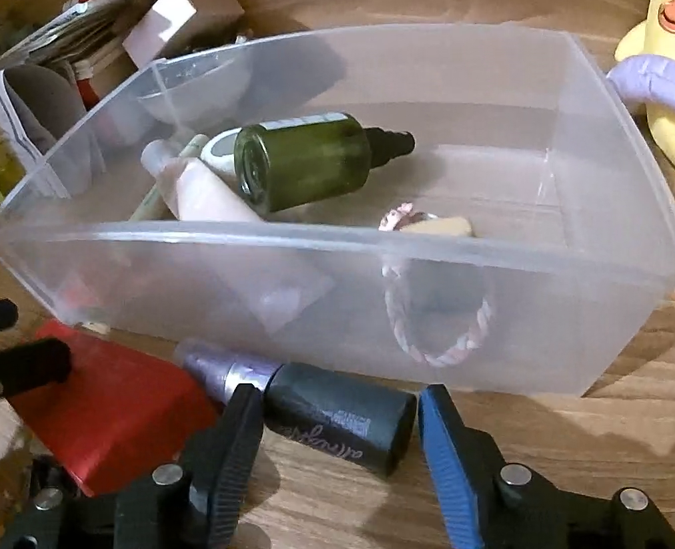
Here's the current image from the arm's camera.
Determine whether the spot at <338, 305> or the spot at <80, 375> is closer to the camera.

The spot at <338, 305>

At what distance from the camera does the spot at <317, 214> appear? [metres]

Roughly 0.211 meters

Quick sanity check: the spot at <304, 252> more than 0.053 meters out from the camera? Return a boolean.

True

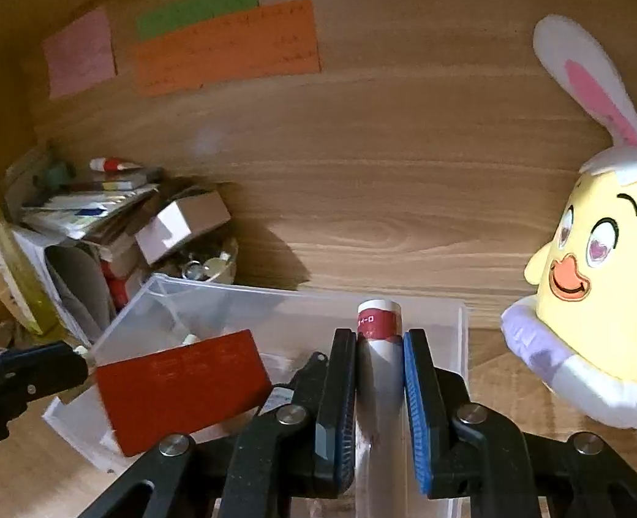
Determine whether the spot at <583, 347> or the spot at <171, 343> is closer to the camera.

The spot at <583, 347>

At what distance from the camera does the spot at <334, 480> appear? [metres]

Roughly 0.063 meters

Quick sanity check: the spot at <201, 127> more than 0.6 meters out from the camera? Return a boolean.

False

